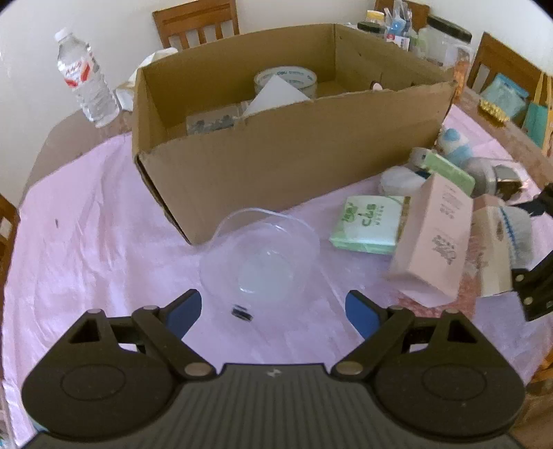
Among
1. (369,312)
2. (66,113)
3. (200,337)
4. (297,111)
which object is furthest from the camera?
(66,113)

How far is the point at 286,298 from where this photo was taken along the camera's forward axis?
0.186 meters

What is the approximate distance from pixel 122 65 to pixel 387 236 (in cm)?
137.0

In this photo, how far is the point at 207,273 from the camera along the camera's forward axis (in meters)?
0.202

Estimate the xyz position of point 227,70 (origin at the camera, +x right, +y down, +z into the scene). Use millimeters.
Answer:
(-58, -215, 293)

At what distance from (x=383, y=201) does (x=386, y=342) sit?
0.140 meters

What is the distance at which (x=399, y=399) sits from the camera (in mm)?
42

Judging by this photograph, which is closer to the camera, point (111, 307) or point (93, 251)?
point (111, 307)

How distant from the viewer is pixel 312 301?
18.3cm

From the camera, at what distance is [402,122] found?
18.7 centimetres

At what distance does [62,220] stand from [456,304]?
414mm

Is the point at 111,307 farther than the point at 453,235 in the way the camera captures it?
Yes

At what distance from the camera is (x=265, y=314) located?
18.1 centimetres

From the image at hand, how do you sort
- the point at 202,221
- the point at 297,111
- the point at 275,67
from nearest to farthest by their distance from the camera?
the point at 297,111, the point at 202,221, the point at 275,67

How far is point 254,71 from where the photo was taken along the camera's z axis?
309 mm

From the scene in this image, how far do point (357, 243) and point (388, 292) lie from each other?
47 mm

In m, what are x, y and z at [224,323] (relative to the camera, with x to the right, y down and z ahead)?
(-0.034, 0.068, 0.179)

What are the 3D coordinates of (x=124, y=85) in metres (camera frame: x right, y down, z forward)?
(-0.261, -0.258, 0.348)

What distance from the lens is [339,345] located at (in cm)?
16.4

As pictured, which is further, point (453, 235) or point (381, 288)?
point (381, 288)

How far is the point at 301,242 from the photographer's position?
21.1 cm

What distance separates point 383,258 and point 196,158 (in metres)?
0.161

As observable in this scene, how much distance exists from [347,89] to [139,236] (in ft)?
1.171
